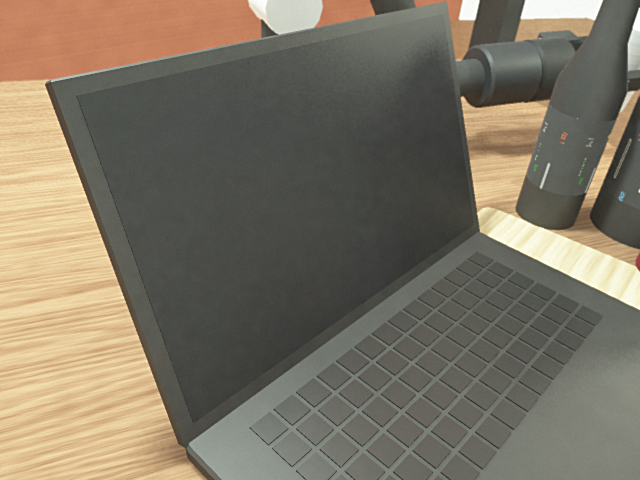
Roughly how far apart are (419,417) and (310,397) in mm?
68

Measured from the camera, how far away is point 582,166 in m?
0.51

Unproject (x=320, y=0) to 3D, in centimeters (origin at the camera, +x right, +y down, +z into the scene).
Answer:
(0.0, -21.0, 48.9)

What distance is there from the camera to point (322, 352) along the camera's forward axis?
14.92 inches

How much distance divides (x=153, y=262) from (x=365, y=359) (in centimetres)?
16.0

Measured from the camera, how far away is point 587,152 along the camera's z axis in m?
0.51

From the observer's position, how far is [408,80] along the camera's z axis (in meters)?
0.43

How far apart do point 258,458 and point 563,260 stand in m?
0.34

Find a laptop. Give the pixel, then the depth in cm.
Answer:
(341, 268), 39.1 cm

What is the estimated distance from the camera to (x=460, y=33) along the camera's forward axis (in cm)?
482.8

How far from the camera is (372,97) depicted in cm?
40.1

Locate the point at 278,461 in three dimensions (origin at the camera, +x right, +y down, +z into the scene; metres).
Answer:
(-0.023, 0.123, 0.309)

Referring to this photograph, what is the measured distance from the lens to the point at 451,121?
18.66 inches

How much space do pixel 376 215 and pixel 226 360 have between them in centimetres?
15.7

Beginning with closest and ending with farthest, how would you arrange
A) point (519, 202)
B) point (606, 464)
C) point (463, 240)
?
1. point (606, 464)
2. point (463, 240)
3. point (519, 202)

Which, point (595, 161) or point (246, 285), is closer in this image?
point (246, 285)

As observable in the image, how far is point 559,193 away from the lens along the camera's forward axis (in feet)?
1.74

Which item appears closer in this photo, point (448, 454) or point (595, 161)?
point (448, 454)
